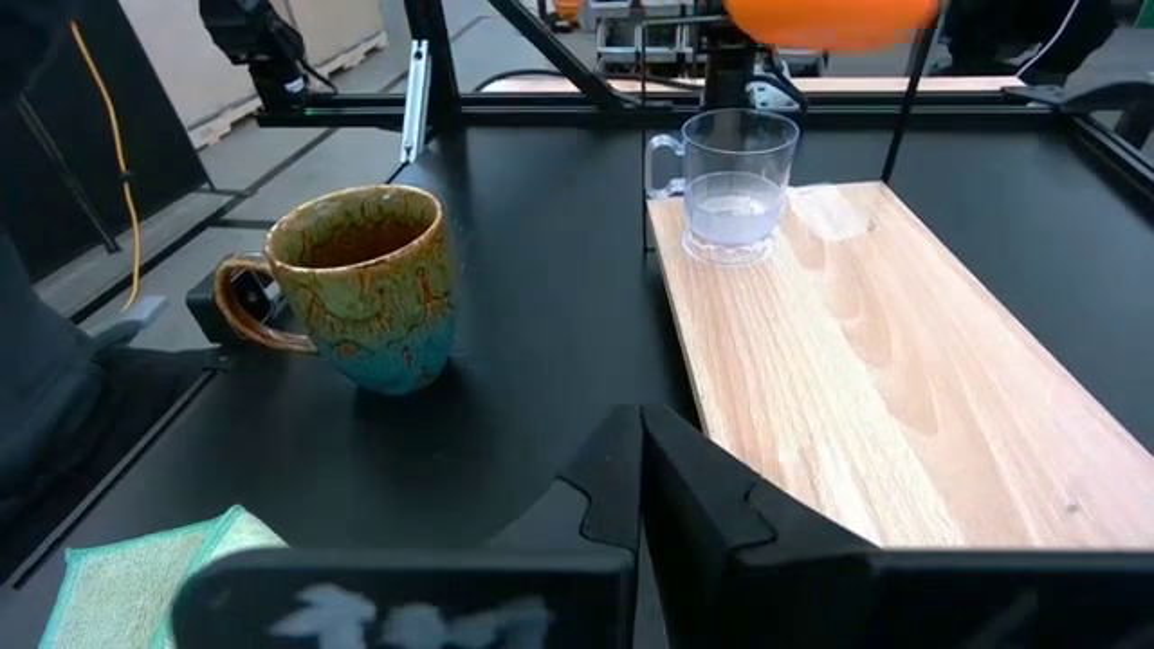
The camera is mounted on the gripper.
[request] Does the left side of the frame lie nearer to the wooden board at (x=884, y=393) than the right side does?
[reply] no
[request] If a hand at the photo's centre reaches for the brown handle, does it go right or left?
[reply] left
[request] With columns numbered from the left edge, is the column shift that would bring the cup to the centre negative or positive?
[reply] positive
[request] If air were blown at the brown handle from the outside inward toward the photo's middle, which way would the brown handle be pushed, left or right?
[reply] right
